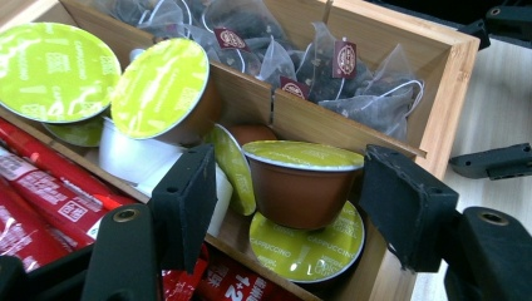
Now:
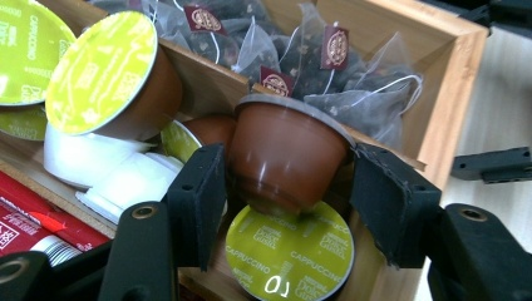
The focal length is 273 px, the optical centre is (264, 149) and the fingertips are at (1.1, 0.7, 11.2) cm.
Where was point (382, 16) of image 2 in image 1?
[384, 31]
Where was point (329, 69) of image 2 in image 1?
[340, 78]
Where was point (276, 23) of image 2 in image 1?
[291, 40]
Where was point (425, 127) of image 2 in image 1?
[426, 122]
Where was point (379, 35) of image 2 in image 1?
[383, 47]
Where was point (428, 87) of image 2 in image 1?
[429, 90]
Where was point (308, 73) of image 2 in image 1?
[321, 82]
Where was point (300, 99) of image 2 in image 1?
[315, 104]
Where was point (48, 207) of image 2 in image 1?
[108, 191]
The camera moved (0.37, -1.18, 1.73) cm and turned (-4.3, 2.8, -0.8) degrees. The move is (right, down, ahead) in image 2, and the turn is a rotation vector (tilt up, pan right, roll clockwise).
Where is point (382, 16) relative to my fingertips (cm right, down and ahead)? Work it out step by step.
In image 1: (384, 31)
Lens distortion: small
With the camera's turn undone = (384, 31) rotated by (4.3, -2.8, 0.8) degrees = (374, 10)
Shift in x = 374 - 382 = -8 px, too small to triangulate
Estimated depth ≈ 12.8 cm
Right of the camera = (x - centre x) * depth / focal length = (382 - 264) * 12.8 / 273 = 5.5 cm
Down from the camera = (y - centre y) * depth / focal length = (16 - 149) * 12.8 / 273 = -6.2 cm
Offset = (right, down, depth) - fingertips = (5.5, -6.2, 12.8) - (1.1, 0.7, 11.2) = (4.4, -6.9, 1.6) cm
Between the fingers? no
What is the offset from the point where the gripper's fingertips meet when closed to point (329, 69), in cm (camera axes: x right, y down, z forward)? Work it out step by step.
In image 1: (340, 78)
Lens distortion: small, but there's too little parallax to triangulate reliably
Estimated depth ≈ 13.7 cm
Right of the camera = (x - centre x) * depth / focal length = (329 - 264) * 13.7 / 273 = 3.3 cm
Down from the camera = (y - centre y) * depth / focal length = (69 - 149) * 13.7 / 273 = -4.0 cm
Offset = (right, down, depth) - fingertips = (3.3, -4.0, 13.7) - (1.1, 0.7, 11.2) = (2.2, -4.7, 2.5) cm
Between the fingers? no
